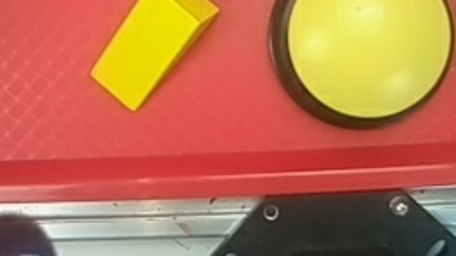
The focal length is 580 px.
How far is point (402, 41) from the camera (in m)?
0.245
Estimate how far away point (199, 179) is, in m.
0.264
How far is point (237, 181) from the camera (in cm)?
26.4
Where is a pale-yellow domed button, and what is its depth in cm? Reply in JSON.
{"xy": [360, 35], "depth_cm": 24.4}
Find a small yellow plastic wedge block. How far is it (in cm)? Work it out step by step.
Position in the image: (155, 41)
Edges: (125, 18), (178, 61)
Size in pixels = sqrt((178 - 125)**2 + (61 - 18)**2) = 68 px
Physical size ~ 3.1 cm
Distance from the camera = focal length * physical size / size in pixels = 580 * 3.1 / 68 = 26.4 cm
